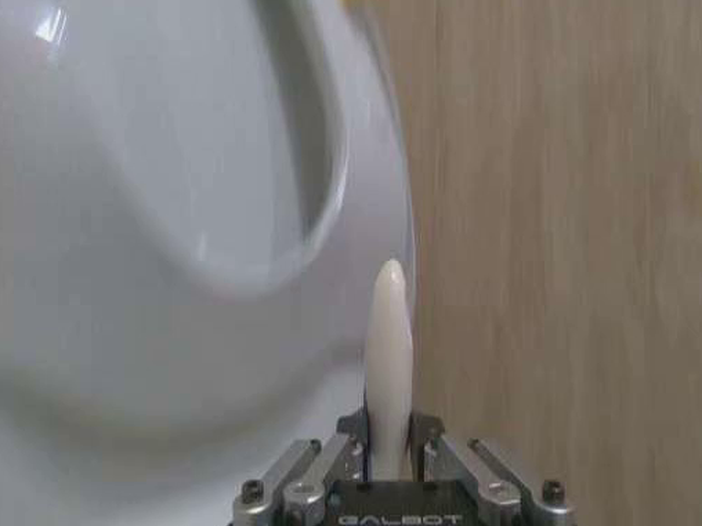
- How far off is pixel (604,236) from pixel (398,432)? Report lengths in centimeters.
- My estimate is 48.5 cm.
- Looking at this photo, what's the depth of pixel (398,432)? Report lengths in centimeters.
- It's 19.7 cm away.
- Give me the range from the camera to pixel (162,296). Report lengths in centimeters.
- 22.5 cm from the camera.
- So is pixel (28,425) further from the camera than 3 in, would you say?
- Yes.
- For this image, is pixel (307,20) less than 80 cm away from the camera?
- Yes.
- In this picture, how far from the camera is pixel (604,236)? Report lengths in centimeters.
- 56.5 cm or so.
